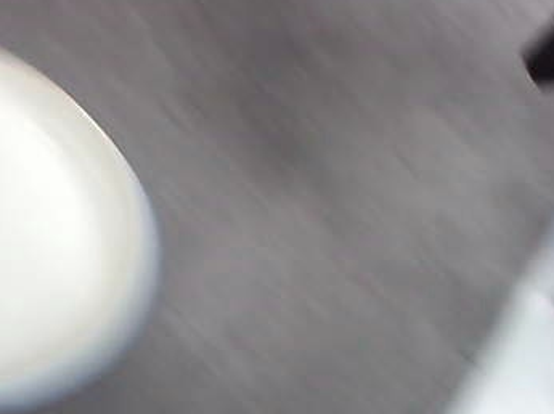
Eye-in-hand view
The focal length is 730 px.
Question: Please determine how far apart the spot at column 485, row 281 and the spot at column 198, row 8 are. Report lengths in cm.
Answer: ~29.4 cm

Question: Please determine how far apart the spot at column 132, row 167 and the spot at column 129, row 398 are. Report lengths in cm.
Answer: ~15.2 cm

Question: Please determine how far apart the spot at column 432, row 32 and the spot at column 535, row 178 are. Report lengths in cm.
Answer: ~16.0 cm

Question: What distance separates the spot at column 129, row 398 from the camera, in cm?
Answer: ~37.8 cm

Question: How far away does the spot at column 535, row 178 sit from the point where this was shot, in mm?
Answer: ~627 mm

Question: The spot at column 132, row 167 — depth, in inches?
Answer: ~18.1 in

